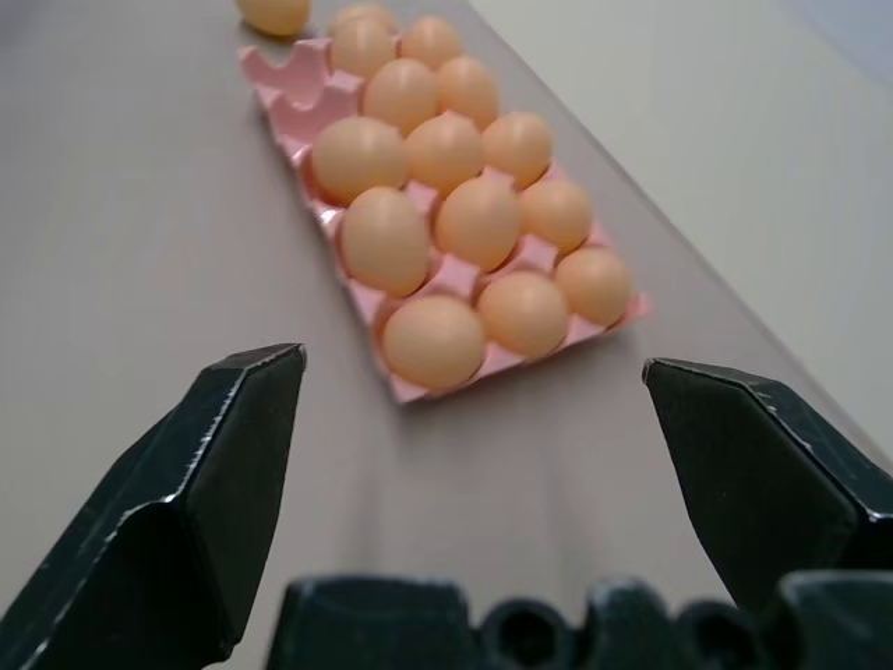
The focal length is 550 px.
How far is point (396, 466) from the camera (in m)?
0.221
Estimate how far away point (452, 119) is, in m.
0.281
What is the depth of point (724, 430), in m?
0.079
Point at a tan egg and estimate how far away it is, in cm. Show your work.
Pixel: (357, 154)
Edges: (313, 172), (402, 143)
Apparent size = √((402 - 313)² + (172 - 143)²) = 94 px
True size ≈ 4.5 cm
Distance from the camera = focal length × true size / apparent size = 550 × 4.5 / 94 = 26.3 cm
